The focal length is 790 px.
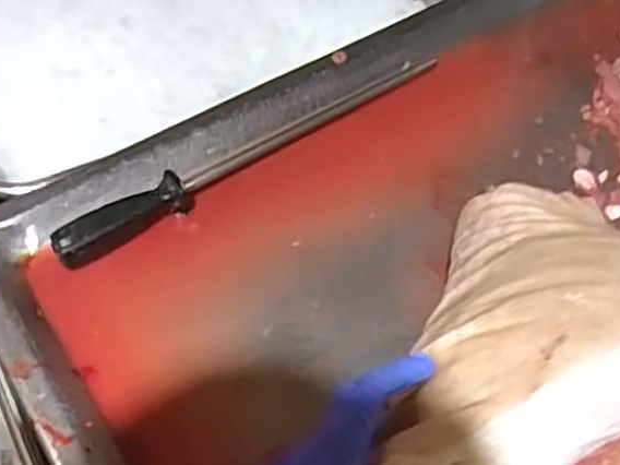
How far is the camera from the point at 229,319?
0.623m

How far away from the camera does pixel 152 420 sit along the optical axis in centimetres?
58.2

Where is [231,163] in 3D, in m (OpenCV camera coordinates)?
(-0.071, -0.063, 0.713)

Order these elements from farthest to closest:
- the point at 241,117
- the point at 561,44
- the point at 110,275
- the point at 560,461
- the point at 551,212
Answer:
1. the point at 561,44
2. the point at 241,117
3. the point at 110,275
4. the point at 551,212
5. the point at 560,461

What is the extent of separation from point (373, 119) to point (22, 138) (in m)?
0.465

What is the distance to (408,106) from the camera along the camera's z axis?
29.90 inches

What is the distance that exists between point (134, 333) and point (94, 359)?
0.036 meters

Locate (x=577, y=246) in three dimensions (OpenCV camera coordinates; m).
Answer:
(0.172, 0.009, 0.515)

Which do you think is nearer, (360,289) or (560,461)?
(560,461)

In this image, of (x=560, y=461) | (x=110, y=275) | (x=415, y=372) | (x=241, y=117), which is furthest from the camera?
(x=241, y=117)

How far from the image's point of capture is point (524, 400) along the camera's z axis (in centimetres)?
43.7

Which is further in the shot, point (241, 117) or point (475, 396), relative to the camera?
point (241, 117)

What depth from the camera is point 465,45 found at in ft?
2.619

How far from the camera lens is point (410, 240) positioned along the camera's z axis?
674 mm

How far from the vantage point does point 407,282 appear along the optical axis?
2.131 feet

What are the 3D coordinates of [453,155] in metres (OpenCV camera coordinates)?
(0.131, -0.071, 0.728)

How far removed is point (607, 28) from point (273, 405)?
0.526m

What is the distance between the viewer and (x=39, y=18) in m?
0.986

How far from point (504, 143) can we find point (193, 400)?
1.203 feet

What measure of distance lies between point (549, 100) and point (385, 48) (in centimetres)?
16.6

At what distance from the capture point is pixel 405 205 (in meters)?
0.693

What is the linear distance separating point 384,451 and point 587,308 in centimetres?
14.4

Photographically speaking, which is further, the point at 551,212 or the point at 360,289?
the point at 360,289
